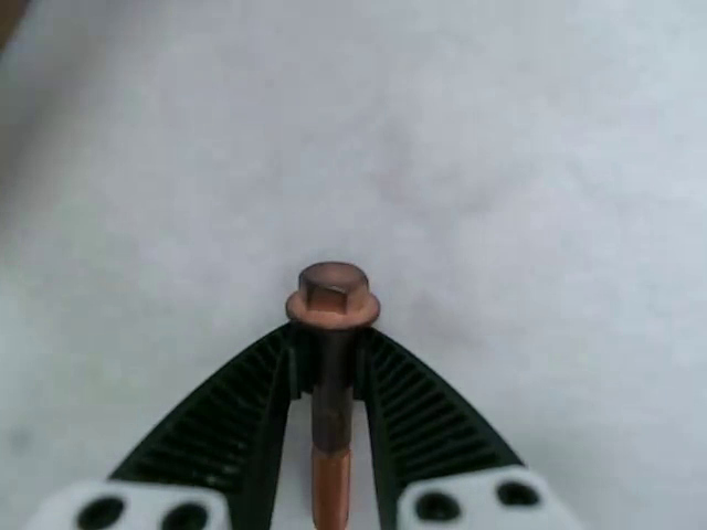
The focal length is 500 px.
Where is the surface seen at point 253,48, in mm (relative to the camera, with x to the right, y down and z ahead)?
(-23, -49, 113)

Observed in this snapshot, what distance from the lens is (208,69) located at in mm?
114

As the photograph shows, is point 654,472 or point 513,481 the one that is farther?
point 654,472

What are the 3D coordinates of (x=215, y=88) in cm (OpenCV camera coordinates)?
(-3.2, -4.0, 11.5)

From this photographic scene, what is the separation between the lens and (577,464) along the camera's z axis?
0.134 m

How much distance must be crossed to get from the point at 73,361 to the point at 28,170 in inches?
2.03

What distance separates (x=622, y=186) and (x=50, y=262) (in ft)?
0.465

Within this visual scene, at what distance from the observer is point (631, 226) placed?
0.382 ft

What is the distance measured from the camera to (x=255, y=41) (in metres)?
0.112

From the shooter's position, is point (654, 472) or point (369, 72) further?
point (654, 472)

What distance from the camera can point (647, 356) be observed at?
12.4 centimetres

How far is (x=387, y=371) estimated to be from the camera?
0.110m

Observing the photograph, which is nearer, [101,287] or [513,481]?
[513,481]

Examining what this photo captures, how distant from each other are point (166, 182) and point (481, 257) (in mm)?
79

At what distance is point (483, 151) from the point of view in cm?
11.5

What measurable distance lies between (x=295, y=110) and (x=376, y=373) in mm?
62

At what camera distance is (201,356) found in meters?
0.133

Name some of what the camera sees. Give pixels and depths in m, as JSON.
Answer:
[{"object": "copper bolt", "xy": [331, 364], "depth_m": 0.119}]
